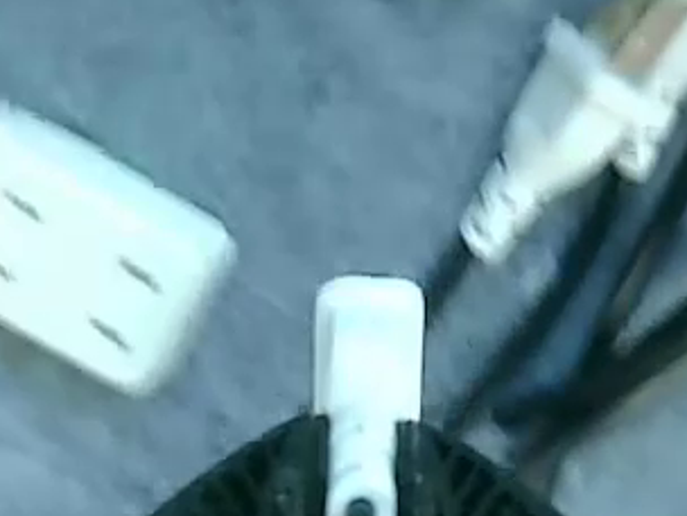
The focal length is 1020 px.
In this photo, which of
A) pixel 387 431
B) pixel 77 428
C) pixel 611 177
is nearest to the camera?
pixel 387 431

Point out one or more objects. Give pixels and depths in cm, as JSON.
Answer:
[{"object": "white two-prong plug", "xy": [367, 363], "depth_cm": 12.8}]

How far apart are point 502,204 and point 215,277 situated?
2.18 inches

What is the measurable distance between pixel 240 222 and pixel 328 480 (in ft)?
0.261

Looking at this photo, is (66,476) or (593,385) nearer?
(593,385)

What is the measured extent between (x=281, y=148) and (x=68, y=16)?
1.74 inches

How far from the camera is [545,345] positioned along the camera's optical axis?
0.603ft

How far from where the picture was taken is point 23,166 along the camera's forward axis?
179mm

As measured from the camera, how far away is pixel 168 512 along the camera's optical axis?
0.108 metres

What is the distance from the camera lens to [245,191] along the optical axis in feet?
0.624

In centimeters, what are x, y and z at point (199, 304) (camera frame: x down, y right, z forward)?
(0.9, -2.7, 19.5)

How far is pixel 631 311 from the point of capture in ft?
0.593

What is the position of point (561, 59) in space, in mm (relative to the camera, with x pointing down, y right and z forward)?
(-34, 37, 172)

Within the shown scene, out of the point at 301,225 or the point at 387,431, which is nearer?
the point at 387,431

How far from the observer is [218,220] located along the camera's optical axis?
0.192 meters

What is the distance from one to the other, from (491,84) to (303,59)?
0.111 feet

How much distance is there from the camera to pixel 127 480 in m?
0.204

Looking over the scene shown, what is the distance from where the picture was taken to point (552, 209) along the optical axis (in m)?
0.181
